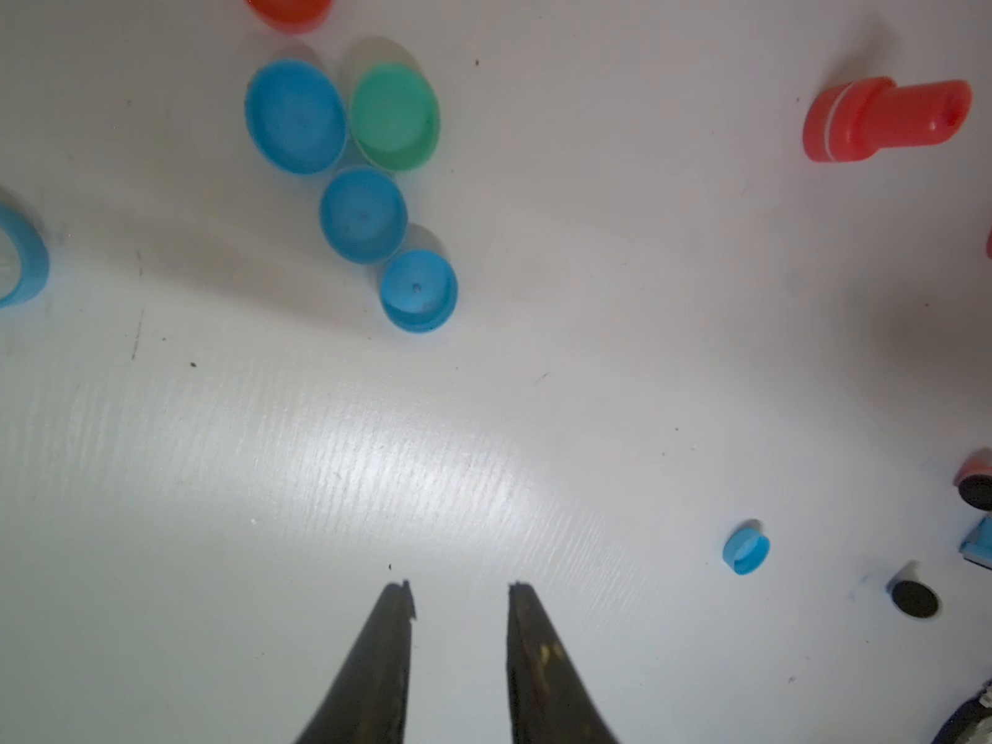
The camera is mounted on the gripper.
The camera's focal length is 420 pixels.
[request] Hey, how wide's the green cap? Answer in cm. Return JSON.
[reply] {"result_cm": 2.6}
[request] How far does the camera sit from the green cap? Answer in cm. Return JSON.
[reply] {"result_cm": 12.2}
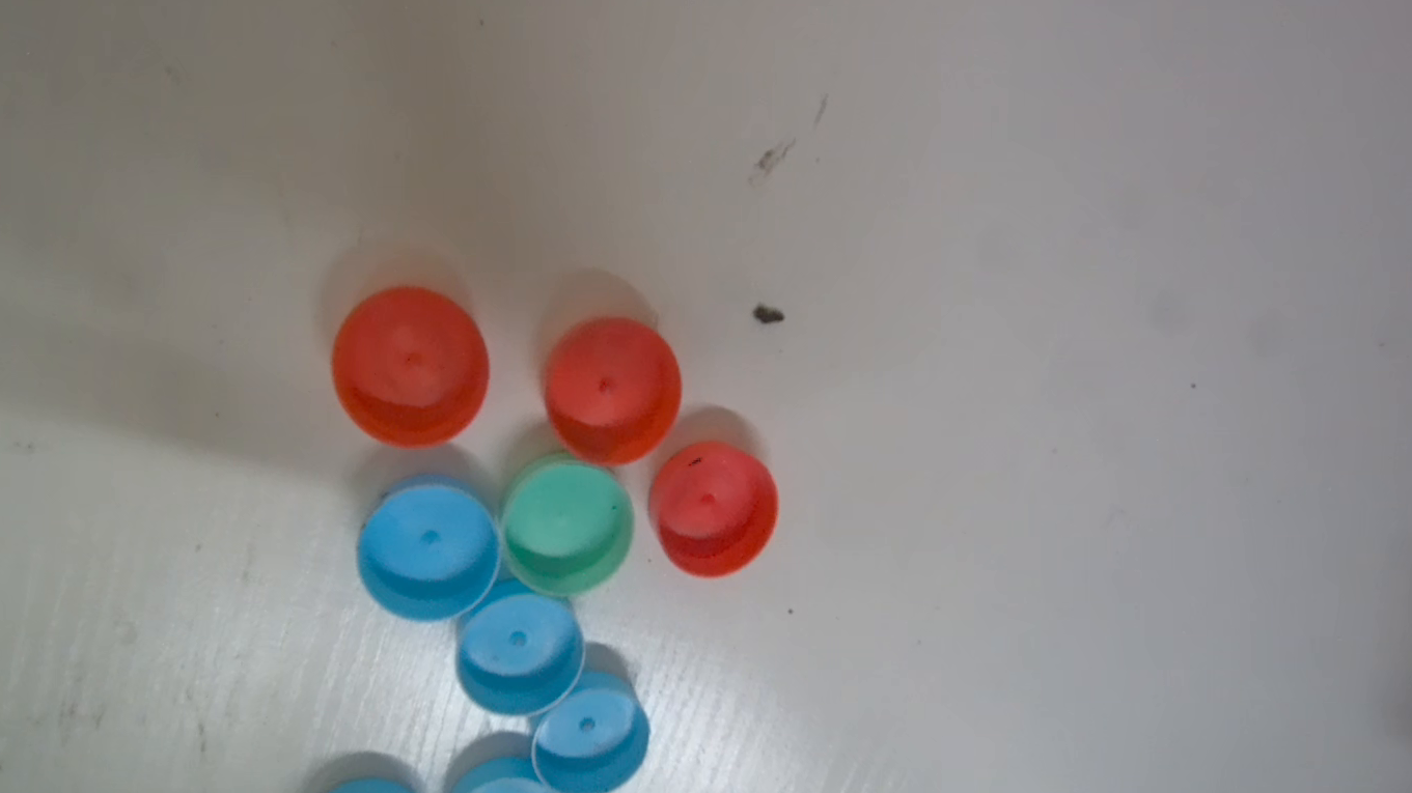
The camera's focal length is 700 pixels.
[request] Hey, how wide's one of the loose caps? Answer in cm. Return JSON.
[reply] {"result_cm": 2.6}
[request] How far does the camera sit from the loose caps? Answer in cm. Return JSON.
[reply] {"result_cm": 14.5}
